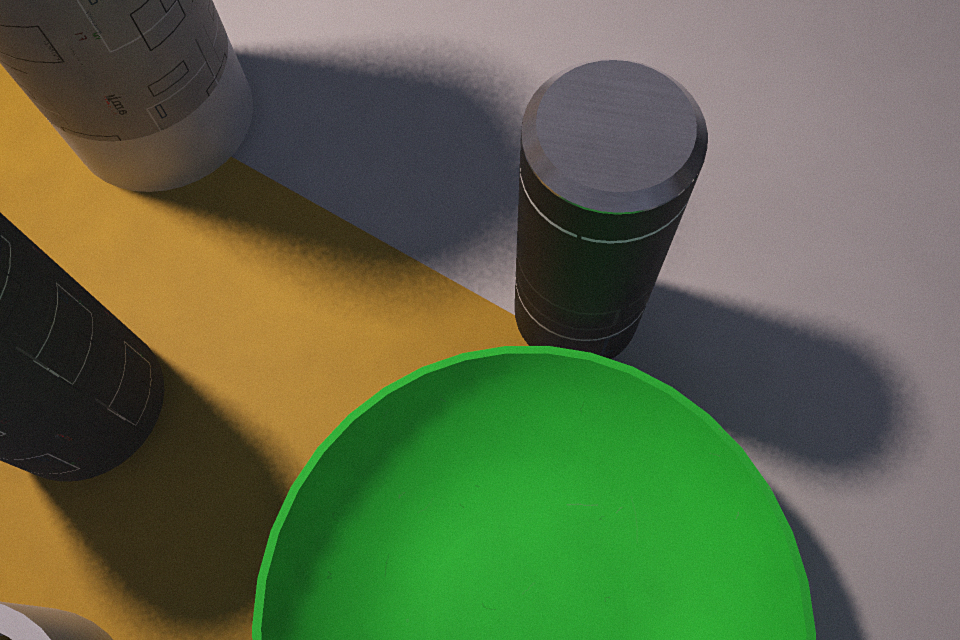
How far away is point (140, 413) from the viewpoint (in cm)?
31.6

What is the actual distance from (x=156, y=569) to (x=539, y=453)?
15.5cm

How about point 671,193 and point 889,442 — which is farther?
point 889,442

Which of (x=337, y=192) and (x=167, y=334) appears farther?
(x=337, y=192)

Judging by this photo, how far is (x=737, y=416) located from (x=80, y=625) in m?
0.262

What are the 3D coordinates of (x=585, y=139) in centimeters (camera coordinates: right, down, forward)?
(2.9, -5.0, 22.6)

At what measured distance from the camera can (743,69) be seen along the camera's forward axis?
40.2 cm

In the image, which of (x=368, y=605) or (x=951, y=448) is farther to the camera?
(x=951, y=448)

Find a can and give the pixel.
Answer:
(600, 200)

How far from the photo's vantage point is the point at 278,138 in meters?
0.392

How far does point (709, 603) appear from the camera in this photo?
0.951 feet

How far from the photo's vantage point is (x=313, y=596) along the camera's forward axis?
28.5 cm

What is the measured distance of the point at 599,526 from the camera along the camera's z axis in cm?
31.1

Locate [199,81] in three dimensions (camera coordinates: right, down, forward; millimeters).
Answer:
(-118, -101, 341)

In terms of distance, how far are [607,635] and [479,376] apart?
0.346ft

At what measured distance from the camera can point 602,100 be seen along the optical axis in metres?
0.231

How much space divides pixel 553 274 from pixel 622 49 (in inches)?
7.61

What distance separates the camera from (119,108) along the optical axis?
0.326 metres
